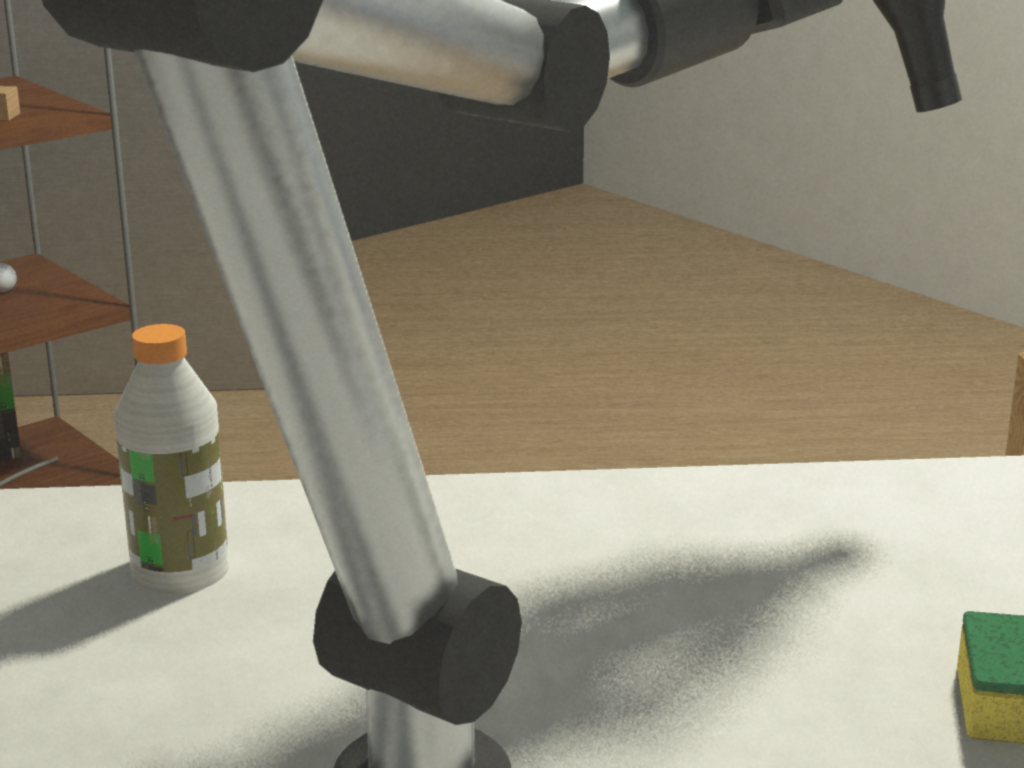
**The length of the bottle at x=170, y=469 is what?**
I'd put the bottle at x=170, y=469 at 0.163 meters.

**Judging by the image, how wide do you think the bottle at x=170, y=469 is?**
Around 0.058 meters across.

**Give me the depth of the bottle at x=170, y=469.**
Somewhere near 0.969 meters.

